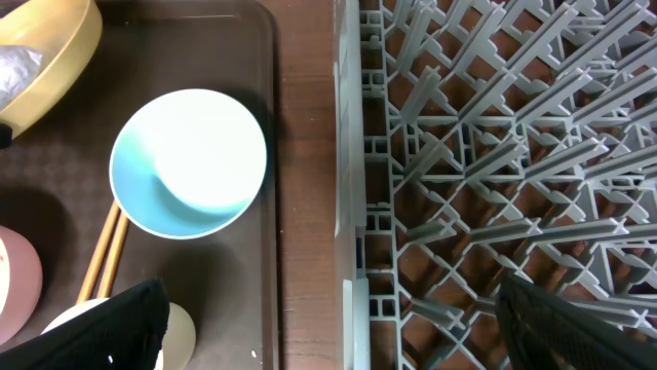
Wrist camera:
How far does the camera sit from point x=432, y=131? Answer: roughly 30.0 centimetres
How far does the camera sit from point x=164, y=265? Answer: roughly 27.6 centimetres
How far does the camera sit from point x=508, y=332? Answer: roughly 9.0 centimetres
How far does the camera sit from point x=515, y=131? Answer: roughly 29.7 centimetres
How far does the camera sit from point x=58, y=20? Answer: roughly 30.4 centimetres
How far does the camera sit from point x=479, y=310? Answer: roughly 26.1 centimetres
